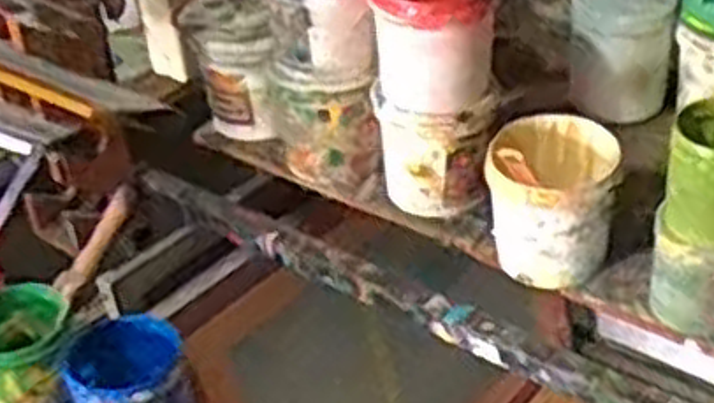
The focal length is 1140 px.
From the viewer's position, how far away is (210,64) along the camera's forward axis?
4.079ft

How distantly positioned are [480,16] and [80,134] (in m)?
0.423

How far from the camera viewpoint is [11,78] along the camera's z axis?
1.140 metres

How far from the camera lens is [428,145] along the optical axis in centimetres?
112.2

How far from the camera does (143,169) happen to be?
4.116 feet

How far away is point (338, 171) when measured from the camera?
1216 mm

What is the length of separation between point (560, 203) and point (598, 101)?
29.6 centimetres

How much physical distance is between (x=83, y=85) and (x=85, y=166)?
0.100m

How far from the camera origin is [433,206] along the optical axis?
3.809 feet

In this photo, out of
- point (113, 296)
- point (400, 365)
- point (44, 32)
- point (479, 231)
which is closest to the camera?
point (44, 32)

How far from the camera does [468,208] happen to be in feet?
3.812

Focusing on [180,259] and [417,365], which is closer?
[180,259]

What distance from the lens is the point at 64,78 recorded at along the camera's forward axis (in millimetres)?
1159

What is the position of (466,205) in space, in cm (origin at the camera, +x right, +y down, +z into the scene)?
(11.3, 0.4, 116.0)

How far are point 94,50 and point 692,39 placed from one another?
0.622 m

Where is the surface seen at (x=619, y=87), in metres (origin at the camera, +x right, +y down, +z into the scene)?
(0.293, -0.127, 1.255)

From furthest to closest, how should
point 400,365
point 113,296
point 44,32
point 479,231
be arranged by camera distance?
point 400,365
point 113,296
point 479,231
point 44,32

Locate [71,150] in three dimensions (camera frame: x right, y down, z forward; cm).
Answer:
(-29.0, -5.1, 119.4)

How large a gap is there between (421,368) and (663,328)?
635 mm

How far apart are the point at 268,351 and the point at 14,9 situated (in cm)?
51.6

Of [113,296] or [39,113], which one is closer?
[39,113]

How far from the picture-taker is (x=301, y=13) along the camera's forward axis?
1.109 m

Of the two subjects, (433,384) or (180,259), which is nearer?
(180,259)
